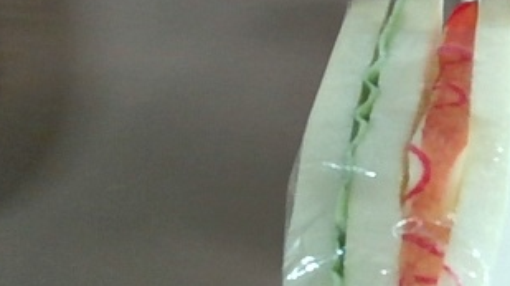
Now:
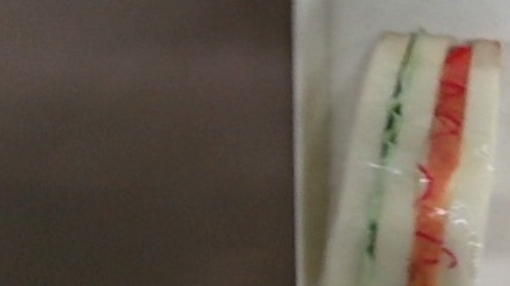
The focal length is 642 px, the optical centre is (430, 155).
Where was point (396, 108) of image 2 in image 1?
moved
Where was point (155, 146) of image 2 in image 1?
hidden
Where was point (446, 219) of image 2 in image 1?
moved
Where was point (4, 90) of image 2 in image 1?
[217, 38]
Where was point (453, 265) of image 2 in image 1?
moved
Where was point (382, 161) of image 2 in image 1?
moved
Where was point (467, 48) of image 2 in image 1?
moved
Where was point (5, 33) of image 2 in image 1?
out of view
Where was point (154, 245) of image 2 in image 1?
hidden
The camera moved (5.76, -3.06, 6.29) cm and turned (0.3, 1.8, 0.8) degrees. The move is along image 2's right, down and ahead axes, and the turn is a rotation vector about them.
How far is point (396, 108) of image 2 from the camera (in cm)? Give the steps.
Match in image 1: it moved, so can't triangulate
Depth by eye: about 22.3 cm
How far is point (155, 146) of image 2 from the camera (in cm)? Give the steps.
Match in image 1: hidden, so can't triangulate
Depth by eye: about 27.5 cm
